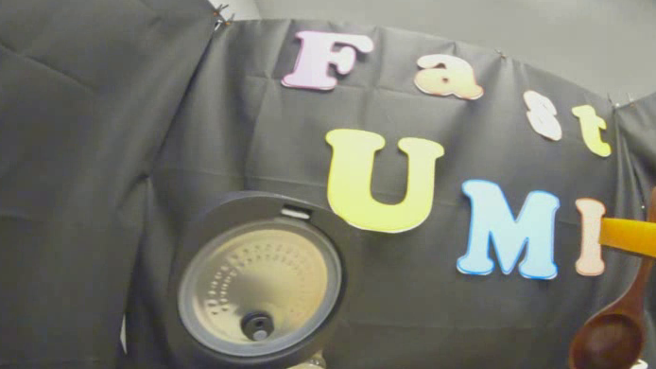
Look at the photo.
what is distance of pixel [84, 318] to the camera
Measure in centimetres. 48.9
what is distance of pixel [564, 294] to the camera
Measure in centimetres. 74.4
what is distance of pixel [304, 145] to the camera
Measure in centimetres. 94.7
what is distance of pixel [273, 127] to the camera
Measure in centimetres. 96.8
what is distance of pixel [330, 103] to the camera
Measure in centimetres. 101.4
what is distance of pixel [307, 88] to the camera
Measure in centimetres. 103.6
